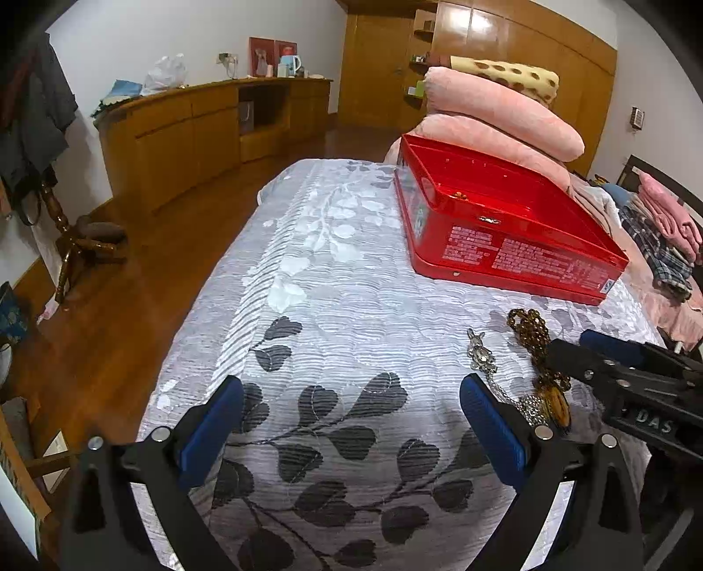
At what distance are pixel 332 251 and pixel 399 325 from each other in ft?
0.279

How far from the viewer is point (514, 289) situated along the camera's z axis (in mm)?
205

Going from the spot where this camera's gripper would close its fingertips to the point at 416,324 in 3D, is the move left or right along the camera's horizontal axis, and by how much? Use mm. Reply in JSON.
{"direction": "right", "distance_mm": 41}

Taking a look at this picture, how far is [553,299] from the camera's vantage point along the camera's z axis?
0.681 feet

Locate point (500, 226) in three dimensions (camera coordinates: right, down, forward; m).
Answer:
(0.105, -0.051, 0.165)

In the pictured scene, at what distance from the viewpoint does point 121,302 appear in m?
0.743

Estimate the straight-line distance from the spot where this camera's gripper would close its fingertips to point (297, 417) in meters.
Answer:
0.036

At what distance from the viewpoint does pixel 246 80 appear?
1191 mm

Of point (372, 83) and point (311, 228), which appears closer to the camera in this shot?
point (311, 228)

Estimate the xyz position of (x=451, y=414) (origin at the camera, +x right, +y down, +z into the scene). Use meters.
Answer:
(0.053, 0.061, 0.127)

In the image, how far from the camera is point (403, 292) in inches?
7.43

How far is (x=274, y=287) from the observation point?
0.177 m

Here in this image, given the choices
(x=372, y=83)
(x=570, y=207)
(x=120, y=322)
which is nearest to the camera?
(x=570, y=207)

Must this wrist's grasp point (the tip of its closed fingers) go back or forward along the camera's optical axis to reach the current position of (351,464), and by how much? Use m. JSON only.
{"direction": "back", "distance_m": 0.026}

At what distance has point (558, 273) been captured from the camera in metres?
0.188

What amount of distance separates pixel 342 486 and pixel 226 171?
184.5cm

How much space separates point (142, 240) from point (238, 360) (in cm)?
133.1

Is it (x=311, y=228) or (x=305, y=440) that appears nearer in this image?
(x=305, y=440)

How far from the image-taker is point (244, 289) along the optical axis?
6.79 inches

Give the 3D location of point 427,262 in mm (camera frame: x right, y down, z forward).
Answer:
(57, -28, 196)

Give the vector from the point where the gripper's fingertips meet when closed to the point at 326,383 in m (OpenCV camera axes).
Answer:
(-0.013, 0.008, 0.003)

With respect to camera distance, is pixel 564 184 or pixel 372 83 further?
pixel 372 83

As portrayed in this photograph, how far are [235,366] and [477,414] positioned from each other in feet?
0.390

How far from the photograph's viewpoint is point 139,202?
1.023m

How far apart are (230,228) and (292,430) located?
116.1 cm

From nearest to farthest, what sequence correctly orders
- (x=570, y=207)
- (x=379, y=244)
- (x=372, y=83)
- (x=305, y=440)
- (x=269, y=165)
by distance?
(x=305, y=440) → (x=379, y=244) → (x=570, y=207) → (x=269, y=165) → (x=372, y=83)

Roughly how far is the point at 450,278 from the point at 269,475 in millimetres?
182
